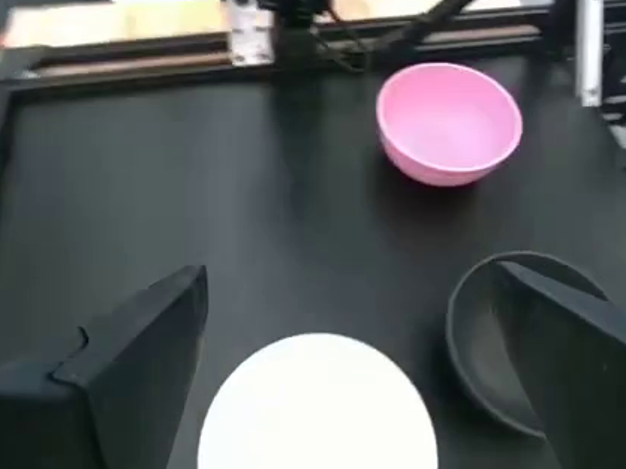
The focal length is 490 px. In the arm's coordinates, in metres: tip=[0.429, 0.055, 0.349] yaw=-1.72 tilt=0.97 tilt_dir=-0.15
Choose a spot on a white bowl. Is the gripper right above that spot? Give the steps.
White bowl: at (312, 402)
Spot straight below the gripper: (324, 454)
Offset right in the image ≈ -0.008 m
Offset up in the image ≈ 0.031 m
Image right, in the arm's axes = (cos(yaw), sin(yaw)) = (cos(-1.72), sin(-1.72)) = (-0.149, -0.989)
Image up, in the arm's axes = (-sin(yaw), cos(yaw)) = (0.989, -0.149)
Move = offset right × image right + offset up × image up = -0.008 × (-0.149, -0.989) + 0.031 × (0.989, -0.149) = (0.032, 0.003) m
Target = tip + move = (0.429, 0.055) + (0.032, 0.003) = (0.461, 0.058) m
Length of the move = √(0.032² + 0.003²) = 0.032 m
Lined up (within 0.02 m)? 0.032 ≥ 0.02, so no
